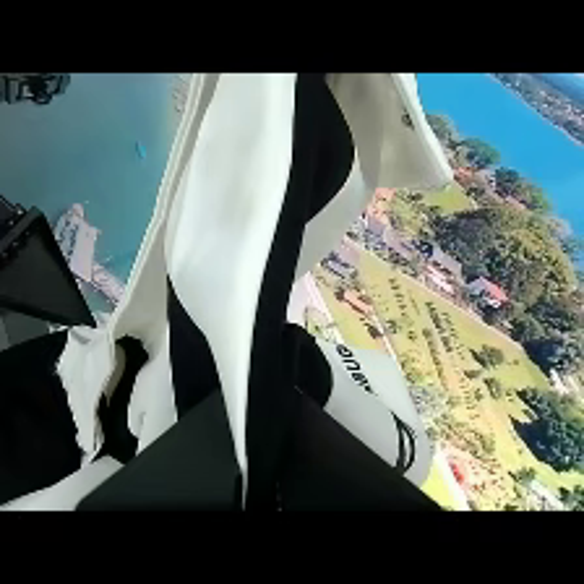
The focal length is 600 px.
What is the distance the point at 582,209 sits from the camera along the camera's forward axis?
569mm

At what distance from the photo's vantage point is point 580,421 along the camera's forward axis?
443 millimetres

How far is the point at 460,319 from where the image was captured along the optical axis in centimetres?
51.7

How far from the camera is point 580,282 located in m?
0.521
